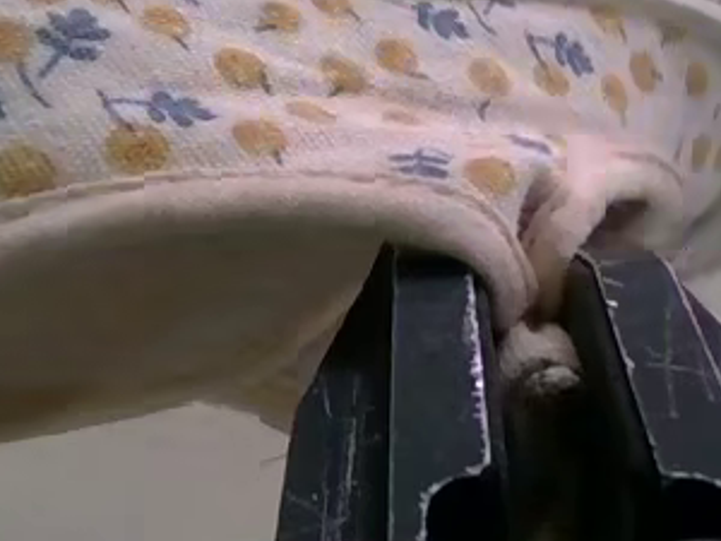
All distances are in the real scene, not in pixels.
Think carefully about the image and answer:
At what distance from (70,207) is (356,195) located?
2.5 cm

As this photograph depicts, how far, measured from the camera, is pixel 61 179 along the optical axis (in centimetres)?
8.8

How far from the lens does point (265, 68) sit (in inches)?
3.96

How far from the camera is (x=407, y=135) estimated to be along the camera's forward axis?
9.7cm

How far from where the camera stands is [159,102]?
93 millimetres

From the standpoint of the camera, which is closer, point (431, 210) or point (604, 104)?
point (431, 210)

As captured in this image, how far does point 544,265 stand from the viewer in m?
0.09

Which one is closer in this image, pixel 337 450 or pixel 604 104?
pixel 337 450

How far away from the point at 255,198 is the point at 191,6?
2.8cm

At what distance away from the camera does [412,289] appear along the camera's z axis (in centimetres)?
8.2

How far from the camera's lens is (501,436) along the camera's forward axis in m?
0.07

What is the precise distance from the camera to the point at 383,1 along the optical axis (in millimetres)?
114

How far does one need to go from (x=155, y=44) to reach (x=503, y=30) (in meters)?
0.04

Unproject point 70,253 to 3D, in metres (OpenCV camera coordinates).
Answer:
(-0.026, -0.002, 0.087)

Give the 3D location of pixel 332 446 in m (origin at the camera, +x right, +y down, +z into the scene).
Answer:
(-0.002, 0.012, 0.068)

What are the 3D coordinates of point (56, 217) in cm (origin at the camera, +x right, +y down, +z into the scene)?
(-2.7, -0.5, 8.6)

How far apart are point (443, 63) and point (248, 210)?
0.116ft

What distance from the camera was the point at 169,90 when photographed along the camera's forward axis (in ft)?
0.31

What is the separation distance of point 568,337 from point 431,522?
2.8 cm
